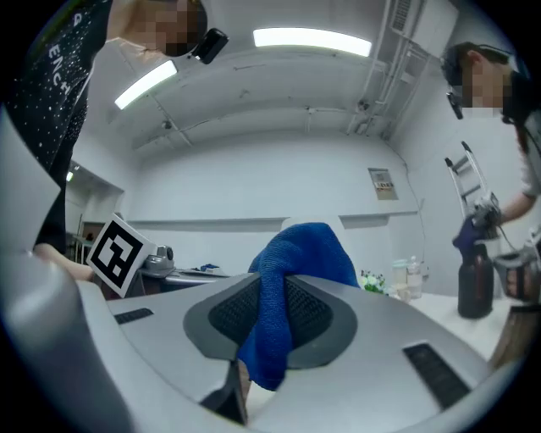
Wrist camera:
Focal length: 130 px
the spot at pixel (218,138) further than 5 meters from cam
(Y/N)
Answer: N.
So how far away from us is the spot at pixel (281,137) in this picture?
Answer: Close to 2.04 meters.
Is the spot at pixel (285,138) in front of the spot at pixel (228,250), as seen from the camera? (Y/N)
Answer: N.
How far does the spot at pixel (235,96) lie from the point of view of this shot?
Answer: 1.61 meters from the camera.
Need depth of the spot at pixel (219,260) from the camera.
Answer: Roughly 1.71 meters.
How far into the scene is the spot at pixel (190,160), counting from the camera?
Answer: Close to 2.15 meters.
